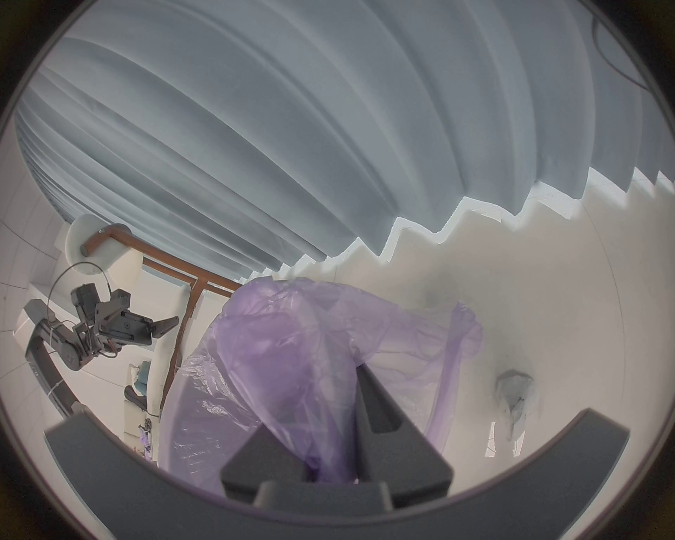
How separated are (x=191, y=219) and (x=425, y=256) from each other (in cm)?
85.1

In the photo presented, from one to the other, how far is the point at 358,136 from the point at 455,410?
581 millimetres

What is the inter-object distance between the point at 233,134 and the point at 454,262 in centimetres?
61.7

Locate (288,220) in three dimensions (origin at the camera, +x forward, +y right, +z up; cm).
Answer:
(52.6, -14.5, 15.1)

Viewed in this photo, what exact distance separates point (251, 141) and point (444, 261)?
19.73 inches

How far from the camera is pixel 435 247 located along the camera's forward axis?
17.81 inches

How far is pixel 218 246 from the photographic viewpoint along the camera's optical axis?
0.826 m

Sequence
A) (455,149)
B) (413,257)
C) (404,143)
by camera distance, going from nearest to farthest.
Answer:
(404,143) → (455,149) → (413,257)

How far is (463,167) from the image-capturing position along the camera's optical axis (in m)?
0.333

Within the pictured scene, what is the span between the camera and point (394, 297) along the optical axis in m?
0.479

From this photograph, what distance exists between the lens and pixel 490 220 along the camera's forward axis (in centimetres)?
36.4

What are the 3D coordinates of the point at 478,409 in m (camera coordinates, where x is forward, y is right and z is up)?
(0.240, 0.275, -0.267)

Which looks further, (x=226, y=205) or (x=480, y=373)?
(x=226, y=205)

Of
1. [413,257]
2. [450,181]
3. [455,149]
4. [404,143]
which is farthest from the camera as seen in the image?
[413,257]

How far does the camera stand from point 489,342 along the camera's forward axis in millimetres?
286

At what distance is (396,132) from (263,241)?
0.600m

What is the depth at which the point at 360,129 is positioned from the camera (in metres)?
0.282

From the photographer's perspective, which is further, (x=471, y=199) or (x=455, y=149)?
(x=471, y=199)

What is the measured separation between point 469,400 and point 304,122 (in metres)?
0.650

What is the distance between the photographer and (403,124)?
0.802 feet

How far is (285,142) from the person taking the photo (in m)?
0.300

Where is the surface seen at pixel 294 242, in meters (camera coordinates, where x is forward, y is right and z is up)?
(0.609, -0.144, 0.100)

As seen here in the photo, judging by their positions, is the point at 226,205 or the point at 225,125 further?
the point at 226,205
